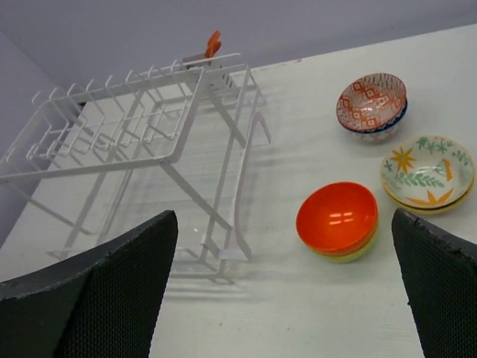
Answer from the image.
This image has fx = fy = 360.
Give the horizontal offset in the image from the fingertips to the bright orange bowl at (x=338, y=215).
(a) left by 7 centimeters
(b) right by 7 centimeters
b

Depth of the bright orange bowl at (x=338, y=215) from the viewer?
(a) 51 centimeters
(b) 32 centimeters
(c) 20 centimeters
a

